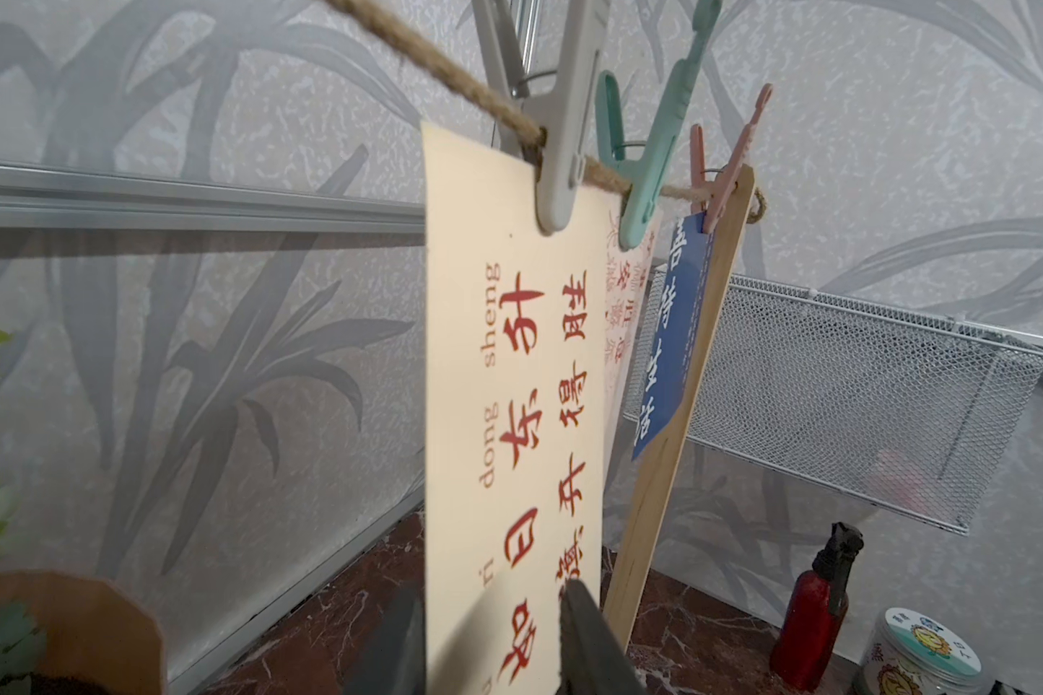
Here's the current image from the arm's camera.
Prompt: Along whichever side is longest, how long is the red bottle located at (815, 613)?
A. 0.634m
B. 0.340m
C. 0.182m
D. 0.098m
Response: C

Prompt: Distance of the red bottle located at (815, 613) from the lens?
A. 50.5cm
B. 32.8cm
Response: A

